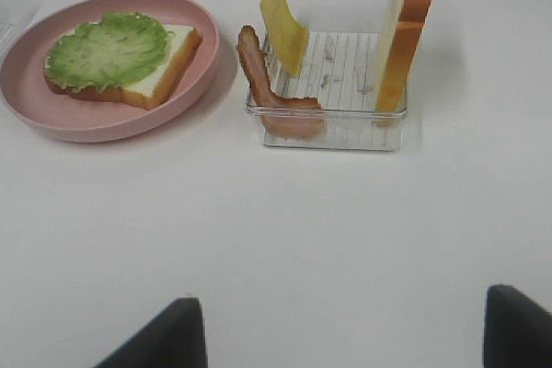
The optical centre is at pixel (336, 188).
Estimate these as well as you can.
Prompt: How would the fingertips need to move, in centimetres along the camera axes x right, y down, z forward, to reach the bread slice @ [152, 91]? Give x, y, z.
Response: -16.6, -11.7, 37.5

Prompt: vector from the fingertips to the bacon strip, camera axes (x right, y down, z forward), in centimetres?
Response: -4.3, -8.2, 34.3

